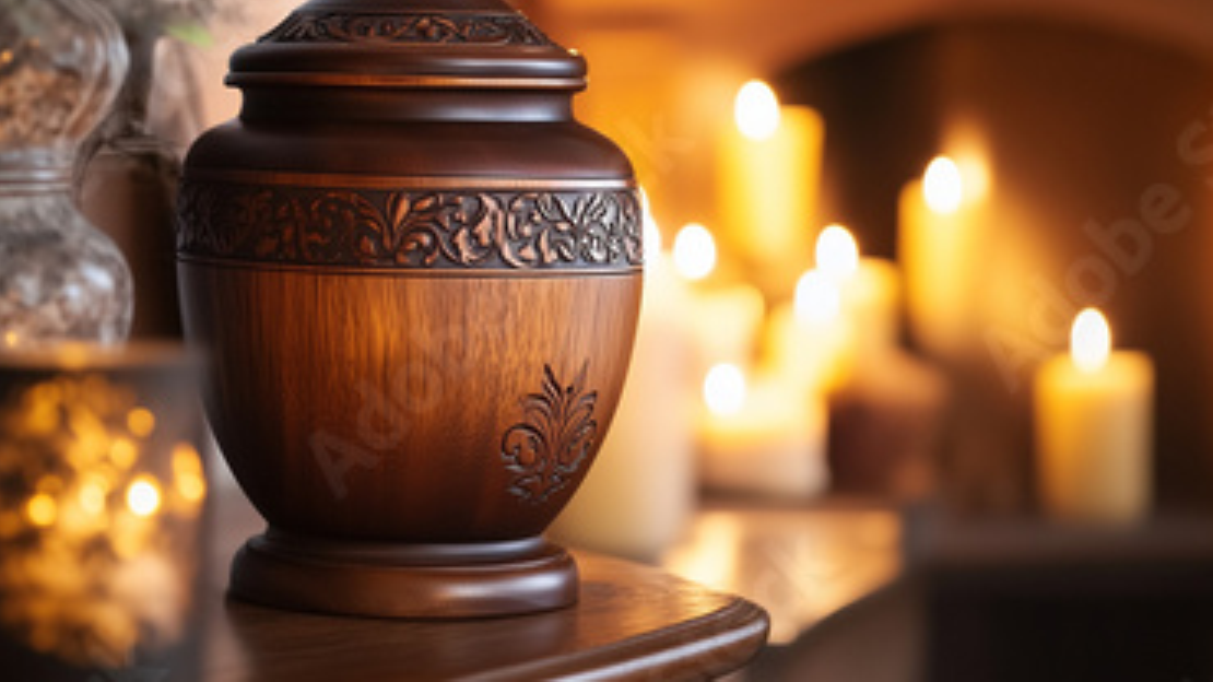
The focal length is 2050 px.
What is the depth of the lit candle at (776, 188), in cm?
269.7
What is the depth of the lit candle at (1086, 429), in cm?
241.0
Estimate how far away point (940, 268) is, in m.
2.877
